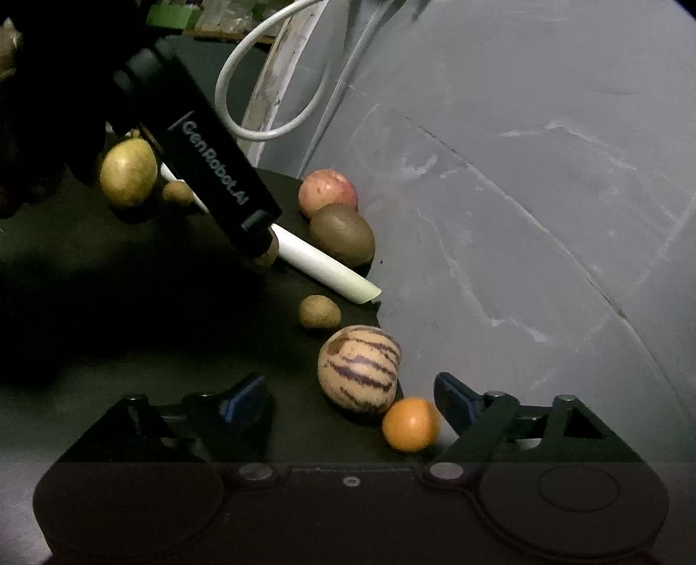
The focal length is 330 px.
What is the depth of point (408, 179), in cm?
26.8
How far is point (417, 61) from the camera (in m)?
0.279
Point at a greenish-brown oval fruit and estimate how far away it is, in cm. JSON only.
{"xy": [339, 230], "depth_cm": 27.5}
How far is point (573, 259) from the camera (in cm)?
12.8
